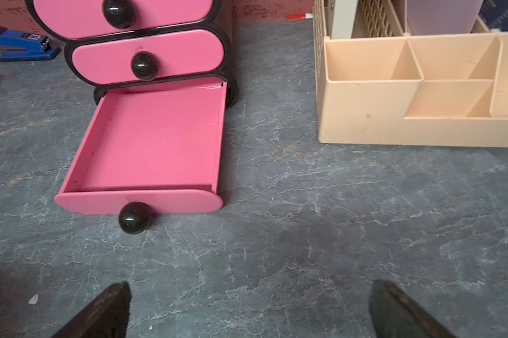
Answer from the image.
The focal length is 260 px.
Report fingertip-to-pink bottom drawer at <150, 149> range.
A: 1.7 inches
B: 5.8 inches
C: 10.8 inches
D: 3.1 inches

C

